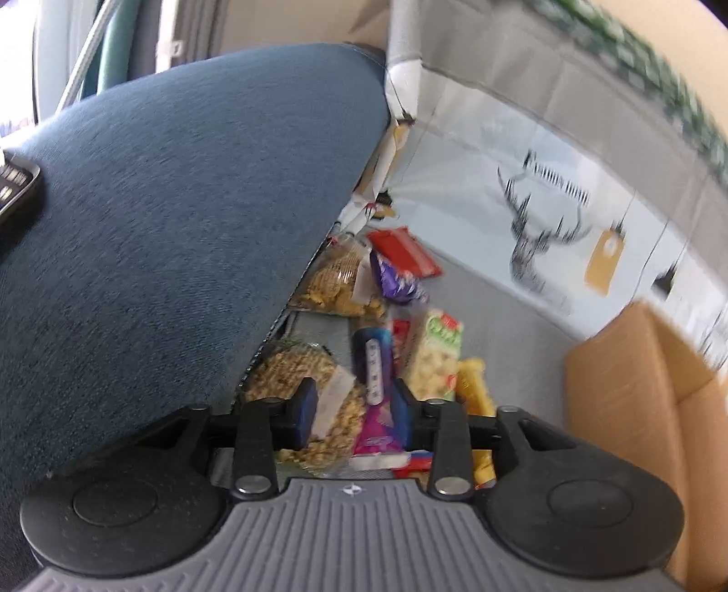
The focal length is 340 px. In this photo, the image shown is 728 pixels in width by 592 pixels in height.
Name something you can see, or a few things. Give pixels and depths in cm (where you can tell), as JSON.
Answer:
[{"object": "blue armrest", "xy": [182, 205], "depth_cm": 11.4}, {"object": "green-labelled pack", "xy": [437, 360], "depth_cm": 25.4}, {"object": "round grain cracker pack", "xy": [297, 375]}, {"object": "phone", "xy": [16, 191]}, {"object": "purple pack", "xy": [376, 378], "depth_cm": 25.4}]

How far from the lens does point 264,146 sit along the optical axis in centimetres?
16.2

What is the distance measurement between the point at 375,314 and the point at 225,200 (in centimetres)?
17.9

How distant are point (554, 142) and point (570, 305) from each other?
25.3cm

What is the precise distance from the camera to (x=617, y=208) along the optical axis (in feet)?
1.398

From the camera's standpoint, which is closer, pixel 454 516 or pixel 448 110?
pixel 454 516

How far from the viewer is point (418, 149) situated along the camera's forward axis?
454 mm

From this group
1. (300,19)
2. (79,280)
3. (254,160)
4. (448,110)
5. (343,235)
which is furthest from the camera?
(300,19)

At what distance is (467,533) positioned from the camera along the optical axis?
0.153 feet

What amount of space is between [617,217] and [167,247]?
0.622 m

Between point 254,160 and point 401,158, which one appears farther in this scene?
point 401,158

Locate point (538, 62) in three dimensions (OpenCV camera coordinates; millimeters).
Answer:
(274, -361, 350)

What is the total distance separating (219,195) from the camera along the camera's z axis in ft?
0.426

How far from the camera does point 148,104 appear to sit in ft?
0.409

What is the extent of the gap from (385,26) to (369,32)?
0.101 ft

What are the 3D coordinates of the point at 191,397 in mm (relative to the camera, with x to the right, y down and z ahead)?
(-58, 33, 108)

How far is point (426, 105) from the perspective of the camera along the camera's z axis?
16.67 inches

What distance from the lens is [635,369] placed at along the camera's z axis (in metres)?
0.237
